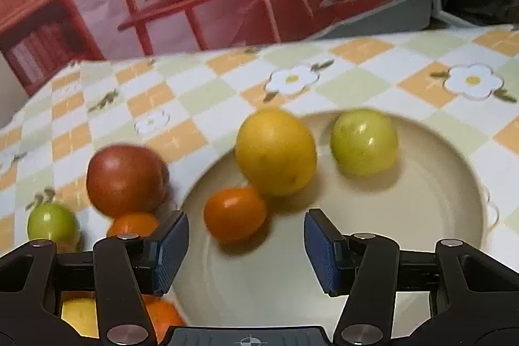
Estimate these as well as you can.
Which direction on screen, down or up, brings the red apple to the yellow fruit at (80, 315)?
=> down
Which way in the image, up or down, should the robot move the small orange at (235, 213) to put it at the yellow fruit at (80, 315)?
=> down
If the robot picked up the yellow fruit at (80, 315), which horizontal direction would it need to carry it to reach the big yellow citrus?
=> right
